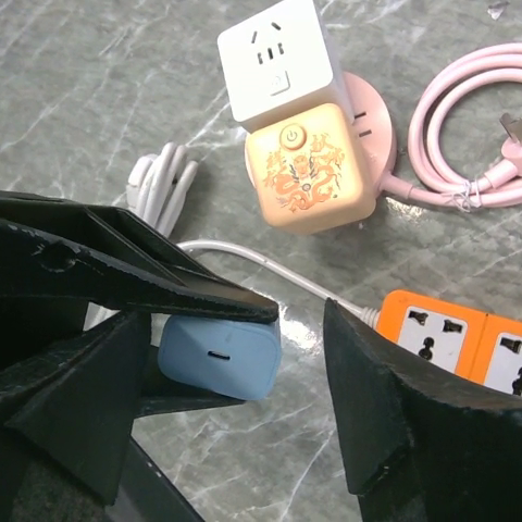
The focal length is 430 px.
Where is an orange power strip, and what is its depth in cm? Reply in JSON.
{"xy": [516, 358], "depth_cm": 22.9}
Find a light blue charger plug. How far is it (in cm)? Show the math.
Pixel: (227, 358)
Endpoints: (159, 353), (278, 363)
Apparent size = sqrt((278 - 159)**2 + (363 - 353)**2) = 119 px
Real size ~ 4.3 cm
Distance = focal length * real size / apparent size = 430 * 4.3 / 119 = 15.5 cm
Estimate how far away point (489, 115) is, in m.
0.268
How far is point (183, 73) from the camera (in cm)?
36.5
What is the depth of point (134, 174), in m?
0.324
